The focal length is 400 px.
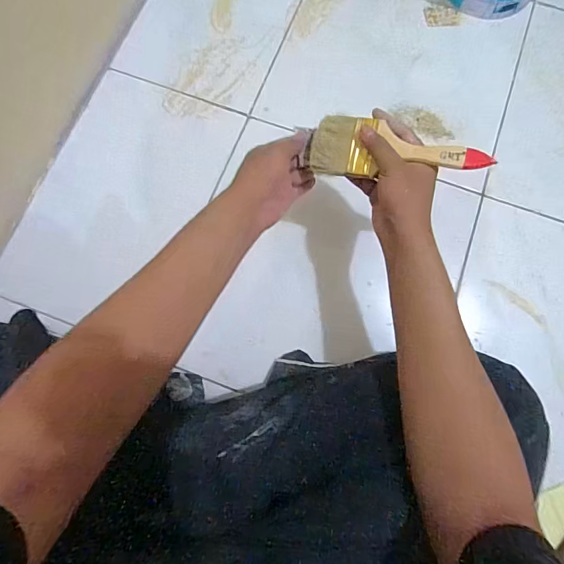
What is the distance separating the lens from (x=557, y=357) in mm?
549

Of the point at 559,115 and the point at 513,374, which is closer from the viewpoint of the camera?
the point at 513,374

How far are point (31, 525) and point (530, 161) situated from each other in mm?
728

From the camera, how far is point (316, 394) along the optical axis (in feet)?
1.502

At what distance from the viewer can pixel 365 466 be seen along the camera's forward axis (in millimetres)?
399

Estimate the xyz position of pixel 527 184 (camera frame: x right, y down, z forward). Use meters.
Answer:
(0.396, -0.158, 0.595)

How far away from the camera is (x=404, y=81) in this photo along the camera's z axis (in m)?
0.624

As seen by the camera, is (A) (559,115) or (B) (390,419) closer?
(B) (390,419)

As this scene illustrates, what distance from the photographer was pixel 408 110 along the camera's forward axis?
0.620 metres

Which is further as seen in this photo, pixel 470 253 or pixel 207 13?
pixel 207 13

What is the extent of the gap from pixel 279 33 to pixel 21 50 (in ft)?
1.302

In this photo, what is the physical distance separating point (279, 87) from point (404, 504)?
23.35 inches

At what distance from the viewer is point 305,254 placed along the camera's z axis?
59.2cm

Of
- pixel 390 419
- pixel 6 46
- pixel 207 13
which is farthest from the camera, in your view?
pixel 207 13

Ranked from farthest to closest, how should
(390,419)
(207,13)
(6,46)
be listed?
1. (207,13)
2. (6,46)
3. (390,419)

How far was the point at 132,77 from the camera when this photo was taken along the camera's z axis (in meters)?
0.647

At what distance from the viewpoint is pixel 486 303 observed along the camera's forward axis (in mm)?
569

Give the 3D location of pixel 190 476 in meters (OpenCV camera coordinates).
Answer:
(-0.082, 0.176, 0.404)

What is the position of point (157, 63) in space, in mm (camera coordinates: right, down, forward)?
(-209, -371, 649)

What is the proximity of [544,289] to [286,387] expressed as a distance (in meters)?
0.411

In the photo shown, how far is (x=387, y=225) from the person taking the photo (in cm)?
40.0

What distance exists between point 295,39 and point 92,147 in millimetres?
382

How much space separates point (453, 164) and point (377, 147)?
7.9cm
